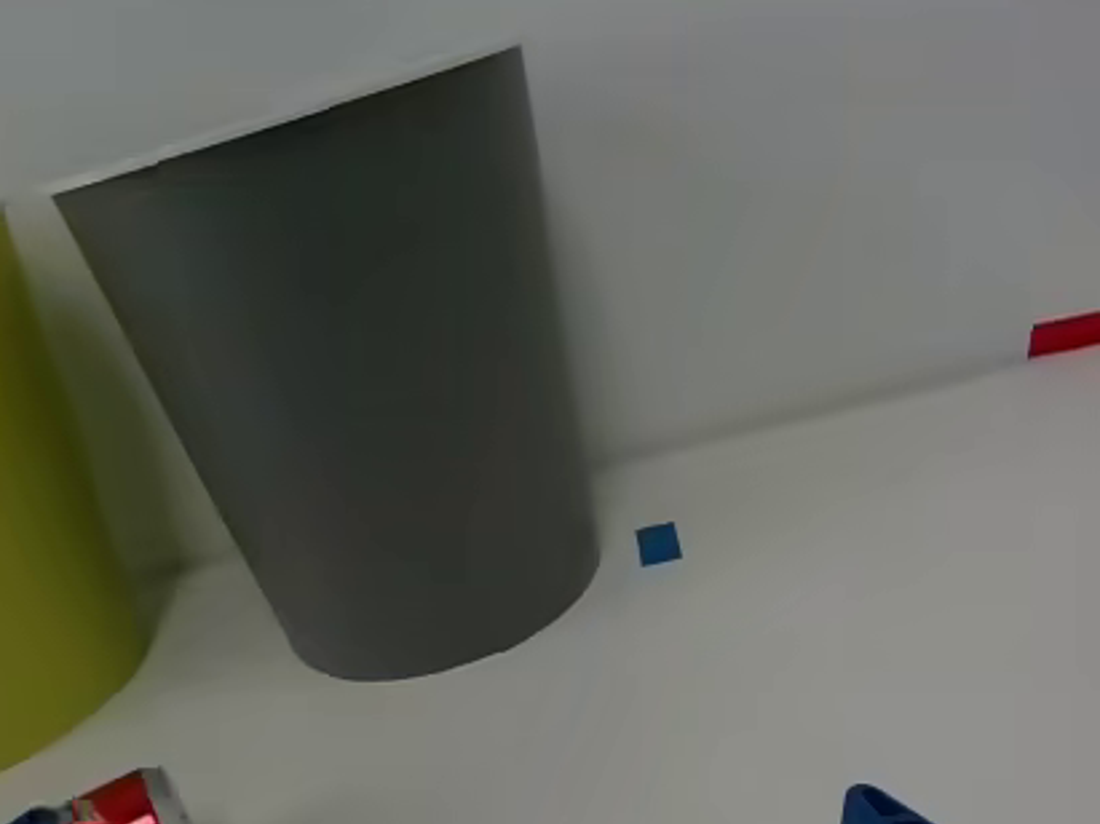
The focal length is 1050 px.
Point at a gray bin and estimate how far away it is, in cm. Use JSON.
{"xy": [370, 357], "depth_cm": 38.0}
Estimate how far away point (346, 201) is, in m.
0.351
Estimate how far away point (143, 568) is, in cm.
63.0
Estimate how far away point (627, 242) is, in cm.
53.3
